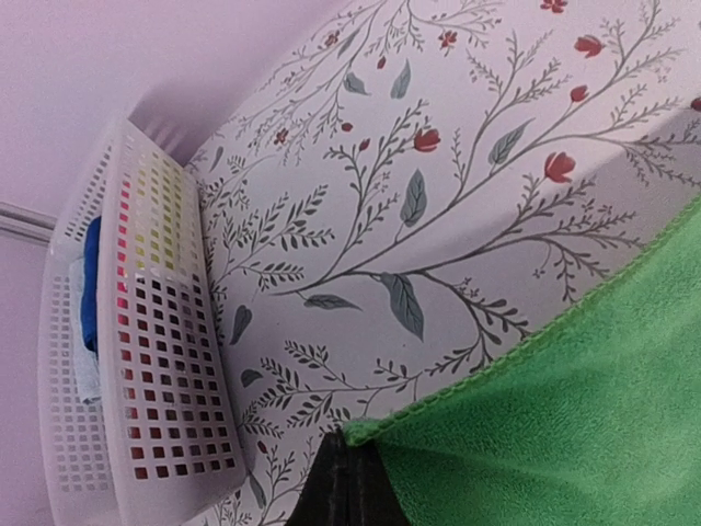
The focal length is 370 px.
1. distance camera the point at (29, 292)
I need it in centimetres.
35.4 centimetres
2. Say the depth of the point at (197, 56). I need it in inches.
11.6 inches
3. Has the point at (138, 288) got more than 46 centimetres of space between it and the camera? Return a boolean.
false
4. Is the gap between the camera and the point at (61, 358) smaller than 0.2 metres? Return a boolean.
false
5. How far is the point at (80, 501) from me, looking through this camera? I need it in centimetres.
24.5 centimetres
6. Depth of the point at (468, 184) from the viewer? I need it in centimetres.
17.4 centimetres
